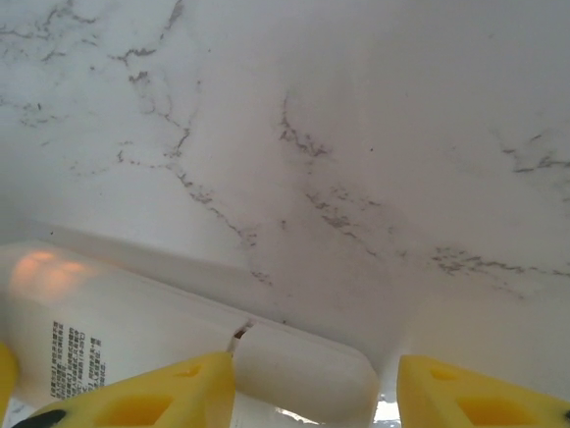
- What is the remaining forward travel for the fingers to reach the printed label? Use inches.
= 0.5
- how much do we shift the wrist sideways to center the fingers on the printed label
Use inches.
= left: 2.7
